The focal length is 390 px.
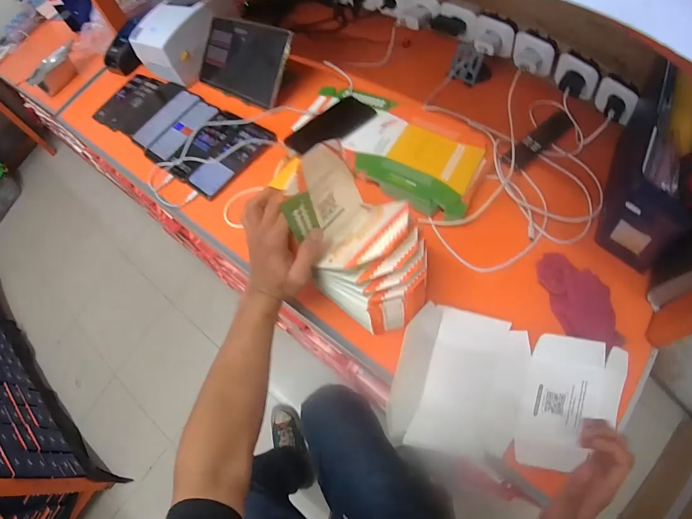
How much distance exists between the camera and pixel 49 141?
1.958 m

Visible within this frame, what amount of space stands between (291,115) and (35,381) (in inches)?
62.26

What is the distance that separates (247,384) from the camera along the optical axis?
15.33 inches

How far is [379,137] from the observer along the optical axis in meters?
0.622

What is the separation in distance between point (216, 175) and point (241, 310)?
303mm

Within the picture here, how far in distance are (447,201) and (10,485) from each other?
139.4 cm

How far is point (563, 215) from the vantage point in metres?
0.553

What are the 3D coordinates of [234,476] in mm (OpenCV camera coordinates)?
(-103, 202, 312)

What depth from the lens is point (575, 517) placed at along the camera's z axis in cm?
24.5

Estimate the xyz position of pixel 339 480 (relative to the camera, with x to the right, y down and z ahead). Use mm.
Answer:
(-6, 354, 553)

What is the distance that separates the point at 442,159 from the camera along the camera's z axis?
0.584 meters

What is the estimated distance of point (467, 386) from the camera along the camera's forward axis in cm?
46.1

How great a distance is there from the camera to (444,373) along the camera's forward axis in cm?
47.2

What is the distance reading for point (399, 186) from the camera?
1.874 ft

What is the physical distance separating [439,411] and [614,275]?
13.35 inches

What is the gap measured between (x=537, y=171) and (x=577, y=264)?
0.591ft

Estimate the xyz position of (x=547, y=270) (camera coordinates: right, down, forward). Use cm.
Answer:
(29.1, 0.8, 50.8)
